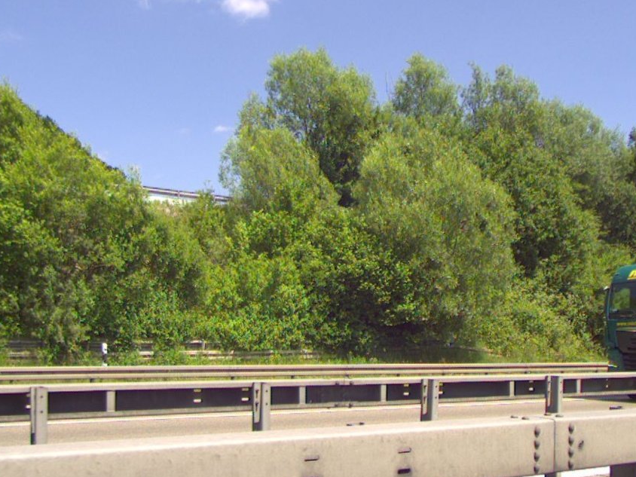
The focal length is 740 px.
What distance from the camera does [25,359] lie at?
1745cm

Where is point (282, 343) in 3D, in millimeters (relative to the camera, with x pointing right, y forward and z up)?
(-1320, 26372, -3611)

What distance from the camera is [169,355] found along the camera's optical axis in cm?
2285

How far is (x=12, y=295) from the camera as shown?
68.9 feet

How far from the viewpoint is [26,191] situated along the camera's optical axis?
22.2 meters

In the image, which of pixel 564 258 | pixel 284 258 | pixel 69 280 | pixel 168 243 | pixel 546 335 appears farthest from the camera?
pixel 564 258

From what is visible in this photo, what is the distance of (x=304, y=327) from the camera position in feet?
88.9

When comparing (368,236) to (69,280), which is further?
(368,236)

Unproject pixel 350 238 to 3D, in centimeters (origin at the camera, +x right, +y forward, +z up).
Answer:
(114, 2791, -2)

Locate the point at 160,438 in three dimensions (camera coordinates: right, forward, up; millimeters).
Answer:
(-2157, 9816, -2627)

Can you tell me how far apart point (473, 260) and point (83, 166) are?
15210 mm

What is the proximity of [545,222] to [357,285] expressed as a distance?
15.0 metres

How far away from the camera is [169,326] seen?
23.6m

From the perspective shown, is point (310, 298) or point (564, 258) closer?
point (310, 298)

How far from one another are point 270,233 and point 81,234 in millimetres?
9060

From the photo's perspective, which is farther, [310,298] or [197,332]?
[310,298]

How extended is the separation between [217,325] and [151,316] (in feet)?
7.76

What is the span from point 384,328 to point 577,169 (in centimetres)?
2106

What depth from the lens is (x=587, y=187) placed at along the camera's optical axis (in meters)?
46.8

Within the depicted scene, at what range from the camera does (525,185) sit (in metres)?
39.0

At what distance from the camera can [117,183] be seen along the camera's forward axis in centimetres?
2431

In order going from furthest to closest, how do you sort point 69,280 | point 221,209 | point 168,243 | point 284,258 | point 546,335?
point 546,335 → point 221,209 → point 284,258 → point 168,243 → point 69,280

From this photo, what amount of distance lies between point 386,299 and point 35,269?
12650mm
